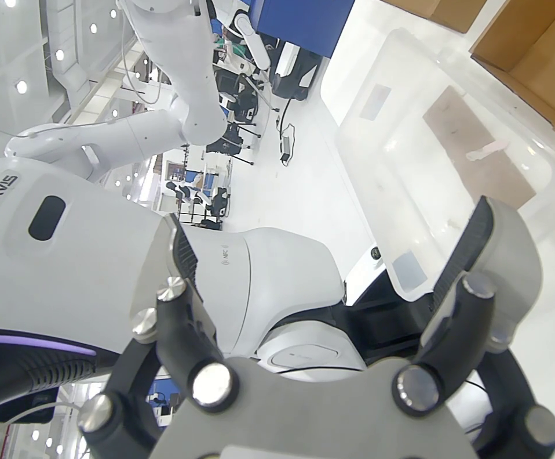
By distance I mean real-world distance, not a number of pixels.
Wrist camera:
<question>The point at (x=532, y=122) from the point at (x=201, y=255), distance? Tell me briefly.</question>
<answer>About 47.2cm, straight-line.</answer>
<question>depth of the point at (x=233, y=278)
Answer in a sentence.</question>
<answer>I'd estimate 47.1cm.</answer>
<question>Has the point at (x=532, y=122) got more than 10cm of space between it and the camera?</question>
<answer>Yep</answer>
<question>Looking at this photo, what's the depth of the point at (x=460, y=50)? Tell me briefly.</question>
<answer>32.8cm or so.</answer>
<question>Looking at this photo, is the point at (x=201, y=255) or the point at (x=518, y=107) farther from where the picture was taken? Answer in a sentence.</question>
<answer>The point at (x=201, y=255) is further.</answer>
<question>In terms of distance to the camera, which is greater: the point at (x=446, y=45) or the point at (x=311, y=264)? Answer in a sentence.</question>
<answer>It's the point at (x=311, y=264).</answer>
